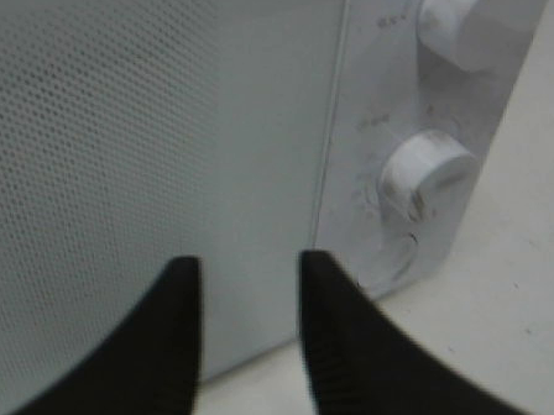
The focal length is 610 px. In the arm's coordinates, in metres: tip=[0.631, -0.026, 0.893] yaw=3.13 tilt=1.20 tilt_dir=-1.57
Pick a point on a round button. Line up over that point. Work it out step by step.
Round button: at (484, 1)
Going straight down, the gripper lands: below the picture
Gap right in the picture ≈ 0.074 m
Gap up in the picture ≈ 0.109 m
Picture right, in the arm's axes = (cos(yaw), sin(yaw)) = (cos(3.13), sin(3.13)) = (-1.000, 0.012)
Picture up, in the arm's axes = (-sin(yaw), cos(yaw)) = (-0.012, -1.000)
Move = gap right * picture right + gap up * picture up = 0.074 * (-1.000, 0.012) + 0.109 * (-0.012, -1.000) = (-0.075, -0.108) m
Goal = tip + move = (0.631, -0.026) + (-0.075, -0.108) = (0.556, -0.134) m
Length of the move = sqrt((-0.075)^2 + (-0.108)^2) = 0.131 m
Lined up to begin with (within 0.02 m)? 0.131 >= 0.02, so no
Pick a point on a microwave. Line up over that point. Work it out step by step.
Microwave: at (113, 84)
Going straight down, the gripper lands: below the picture
Gap right in the picture ≈ -0.036 m
Gap up in the picture ≈ 0.067 m
Picture right, in the arm's axes = (cos(yaw), sin(yaw)) = (cos(3.13), sin(3.13)) = (-1.000, 0.012)
Picture up, in the arm's axes = (-sin(yaw), cos(yaw)) = (-0.012, -1.000)
Move = gap right * picture right + gap up * picture up = -0.036 * (-1.000, 0.012) + 0.067 * (-0.012, -1.000) = (0.035, -0.067) m
Goal = tip + move = (0.631, -0.026) + (0.035, -0.067) = (0.666, -0.093) m
Length of the move = sqrt(0.035^2 + (-0.067)^2) = 0.076 m
Lined up to begin with (within 0.02 m)? 0.076 >= 0.02, so no
